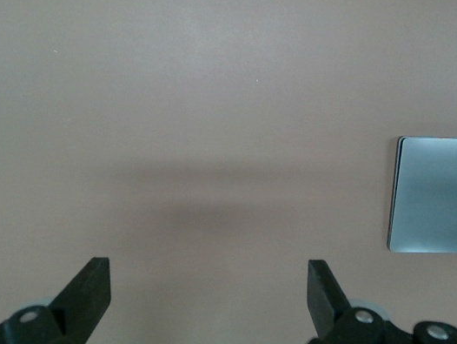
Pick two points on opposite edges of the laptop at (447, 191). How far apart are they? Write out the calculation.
Physical span ≈ 20.9 cm
Endpoints: (447, 138), (447, 252)
Apparent span = 252 − 138 = 114 px
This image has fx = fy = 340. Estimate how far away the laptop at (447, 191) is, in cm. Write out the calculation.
Distance = focal length × physical span / apparent span = 340 × 20.9 / 114 = 62.3 cm
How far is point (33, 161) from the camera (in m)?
0.560
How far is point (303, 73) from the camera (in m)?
0.560
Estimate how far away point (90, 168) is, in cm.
56.6
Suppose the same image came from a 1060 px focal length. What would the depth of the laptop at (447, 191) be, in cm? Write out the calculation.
Distance = focal length × physical span / apparent span = 1060 × 20.9 / 114 = 194.3 cm
